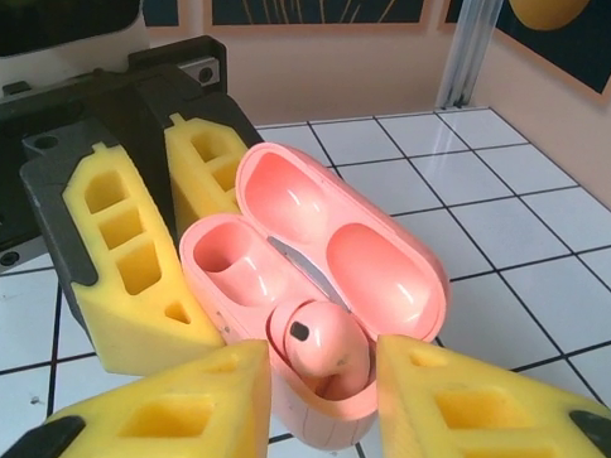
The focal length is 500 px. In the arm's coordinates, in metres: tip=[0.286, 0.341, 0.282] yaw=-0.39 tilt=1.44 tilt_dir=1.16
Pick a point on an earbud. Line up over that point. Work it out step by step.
Earbud: at (318, 341)
Where the gripper would land: (322, 363)
Gap right in the picture ≈ -0.001 m
Gap up in the picture ≈ 0.003 m
Picture right, in the arm's axes = (cos(yaw), sin(yaw)) = (cos(-0.39), sin(-0.39)) = (0.925, -0.380)
Picture up, in the arm's axes = (-sin(yaw), cos(yaw)) = (0.380, 0.925)
Move = gap right × picture right + gap up × picture up = -0.001 × (0.925, -0.380) + 0.003 × (0.380, 0.925) = (0.000, 0.003) m
Target = tip + move = (0.286, 0.341) + (0.000, 0.003) = (0.286, 0.344) m
Length of the move = √(0.000² + 0.003²) = 0.003 m
Lined up to begin with (within 0.02 m)? 0.003 < 0.02, so yes
